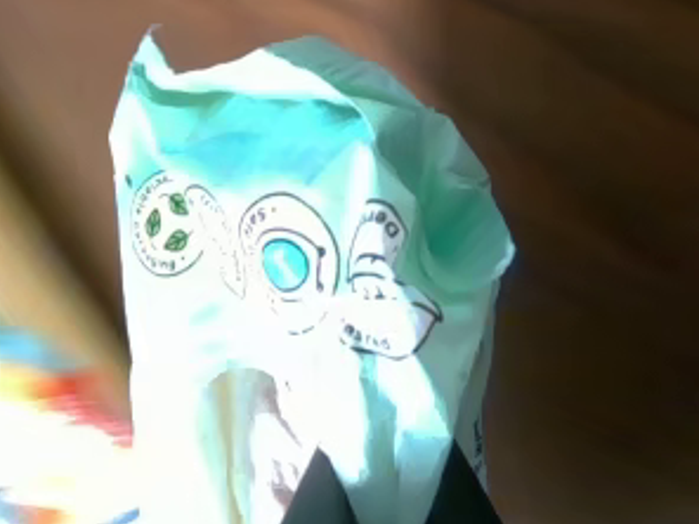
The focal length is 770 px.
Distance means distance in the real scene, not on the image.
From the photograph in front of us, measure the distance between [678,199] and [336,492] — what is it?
62mm

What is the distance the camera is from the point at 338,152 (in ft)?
0.28

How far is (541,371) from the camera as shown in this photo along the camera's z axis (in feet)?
0.41

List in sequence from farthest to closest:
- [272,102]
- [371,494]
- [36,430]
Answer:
[36,430] > [272,102] > [371,494]

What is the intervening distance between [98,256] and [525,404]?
153 mm

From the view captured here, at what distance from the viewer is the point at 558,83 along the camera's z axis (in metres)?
0.11

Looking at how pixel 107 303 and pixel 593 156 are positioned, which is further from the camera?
pixel 107 303

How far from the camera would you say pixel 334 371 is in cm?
8.0

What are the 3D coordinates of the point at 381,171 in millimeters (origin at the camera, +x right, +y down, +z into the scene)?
(3, -10, 81)

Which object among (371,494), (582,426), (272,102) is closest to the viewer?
(371,494)

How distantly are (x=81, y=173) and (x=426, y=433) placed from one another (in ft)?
0.62

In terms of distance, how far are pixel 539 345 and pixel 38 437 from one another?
161mm

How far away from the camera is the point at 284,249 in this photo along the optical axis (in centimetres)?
8.9

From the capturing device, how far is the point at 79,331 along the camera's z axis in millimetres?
228

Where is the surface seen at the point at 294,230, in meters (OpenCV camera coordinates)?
(-0.006, -0.004, 0.088)

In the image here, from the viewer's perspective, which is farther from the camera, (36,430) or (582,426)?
(36,430)

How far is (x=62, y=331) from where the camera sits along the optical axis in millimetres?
228

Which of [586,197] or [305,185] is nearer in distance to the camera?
[305,185]

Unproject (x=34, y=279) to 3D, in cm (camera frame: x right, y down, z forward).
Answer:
(-9.4, 0.5, 23.2)

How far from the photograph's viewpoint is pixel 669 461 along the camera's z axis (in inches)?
4.42

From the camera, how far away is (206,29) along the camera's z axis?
178mm

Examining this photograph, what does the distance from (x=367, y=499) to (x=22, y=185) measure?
237 millimetres
